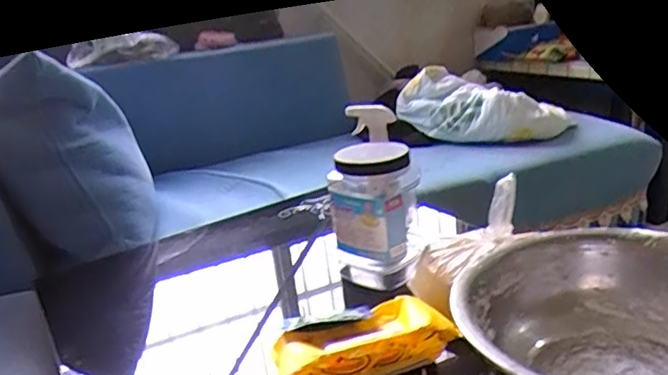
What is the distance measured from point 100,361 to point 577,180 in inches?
51.75

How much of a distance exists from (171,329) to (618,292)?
2458 mm

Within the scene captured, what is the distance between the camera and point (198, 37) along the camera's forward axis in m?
1.849

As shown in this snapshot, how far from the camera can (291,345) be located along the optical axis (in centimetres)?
64.1

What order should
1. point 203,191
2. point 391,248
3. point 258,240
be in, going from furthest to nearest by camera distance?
1. point 258,240
2. point 203,191
3. point 391,248

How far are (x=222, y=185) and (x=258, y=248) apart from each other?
3.525ft

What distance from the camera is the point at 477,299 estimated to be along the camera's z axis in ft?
2.102

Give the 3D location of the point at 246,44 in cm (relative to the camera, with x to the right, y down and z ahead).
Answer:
(-31.9, -52.6, 206.8)

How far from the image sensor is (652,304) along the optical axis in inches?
26.95

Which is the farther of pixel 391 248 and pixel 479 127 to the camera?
pixel 479 127

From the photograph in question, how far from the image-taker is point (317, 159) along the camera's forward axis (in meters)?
2.004

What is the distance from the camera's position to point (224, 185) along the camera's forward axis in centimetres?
150.3

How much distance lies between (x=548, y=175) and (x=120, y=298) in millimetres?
1153

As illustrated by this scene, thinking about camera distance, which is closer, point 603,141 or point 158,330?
point 603,141

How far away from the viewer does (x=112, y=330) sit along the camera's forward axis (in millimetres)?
1292

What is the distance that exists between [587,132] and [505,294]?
1.192m

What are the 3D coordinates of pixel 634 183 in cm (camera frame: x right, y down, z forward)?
(91.9, -1.2, 172.8)

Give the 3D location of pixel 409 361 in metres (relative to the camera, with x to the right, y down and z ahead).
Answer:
(0.087, 0.200, 0.647)

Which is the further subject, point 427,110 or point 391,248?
point 427,110

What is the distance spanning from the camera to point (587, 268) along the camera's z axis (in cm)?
71.2

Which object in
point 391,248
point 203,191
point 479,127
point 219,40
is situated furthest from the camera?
point 219,40

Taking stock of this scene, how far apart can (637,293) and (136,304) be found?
102.8 cm

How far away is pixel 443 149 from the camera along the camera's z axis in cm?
172.2
